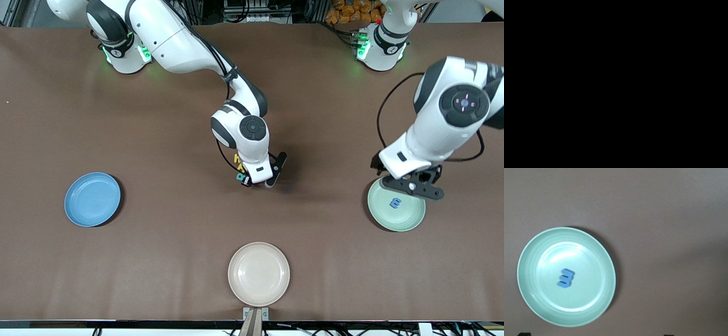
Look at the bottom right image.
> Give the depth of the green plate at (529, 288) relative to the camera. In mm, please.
454 millimeters
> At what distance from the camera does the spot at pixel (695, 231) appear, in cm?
41.9 centimeters
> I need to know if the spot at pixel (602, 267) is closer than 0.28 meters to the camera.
Nope
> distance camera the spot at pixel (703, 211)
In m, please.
0.414 meters
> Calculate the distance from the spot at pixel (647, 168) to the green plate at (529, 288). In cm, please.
33.0 centimeters
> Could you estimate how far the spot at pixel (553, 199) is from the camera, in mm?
441 millimeters
